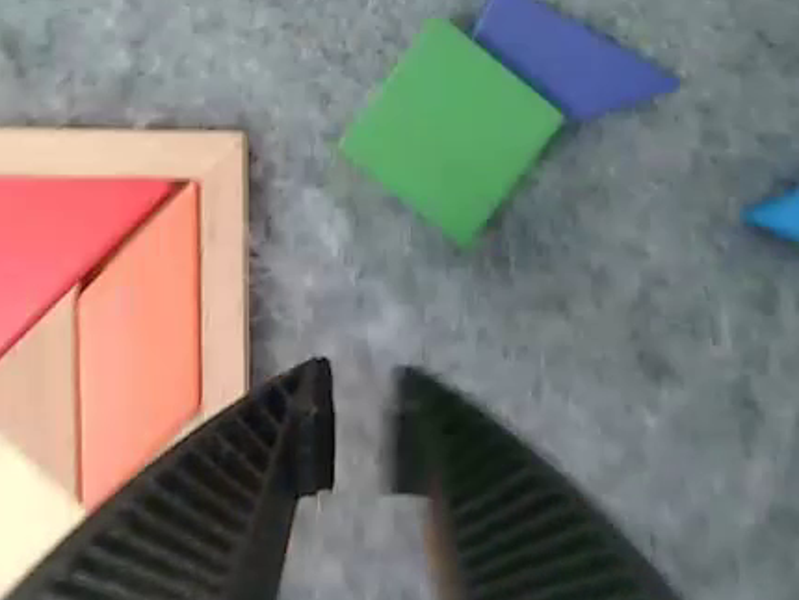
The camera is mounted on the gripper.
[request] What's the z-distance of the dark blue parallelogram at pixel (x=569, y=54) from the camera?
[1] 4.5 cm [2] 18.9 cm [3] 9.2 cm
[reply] 2
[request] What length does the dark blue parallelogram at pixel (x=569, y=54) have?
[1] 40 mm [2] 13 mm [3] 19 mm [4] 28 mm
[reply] 1
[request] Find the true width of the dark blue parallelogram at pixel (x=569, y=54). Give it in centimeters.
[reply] 1.9 cm
